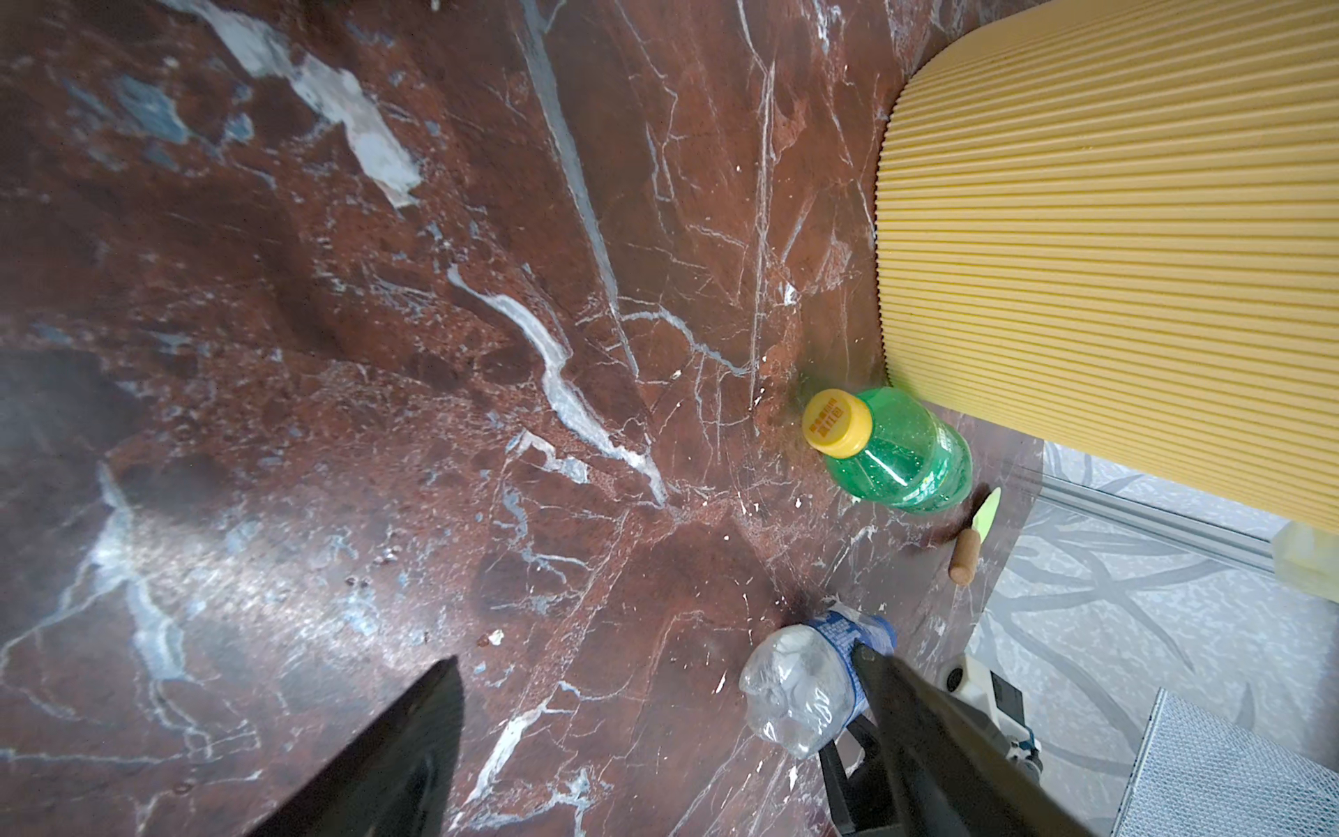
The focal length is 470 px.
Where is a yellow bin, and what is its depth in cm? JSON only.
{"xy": [1109, 196], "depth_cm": 18.8}
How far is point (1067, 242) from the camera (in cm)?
20.3
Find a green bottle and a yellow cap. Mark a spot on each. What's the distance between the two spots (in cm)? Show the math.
Green bottle: at (895, 455), depth ≈ 24.4 cm
Yellow cap: at (839, 423), depth ≈ 22.6 cm
Gap across the image ≈ 3.9 cm
Depth gap = 24.4 - 22.6 = 1.8 cm
Distance = √(gap across the image² + depth gap²) = √(3.9² + 1.8²) = 4.3 cm
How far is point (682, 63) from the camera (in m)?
0.168
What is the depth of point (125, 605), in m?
0.110
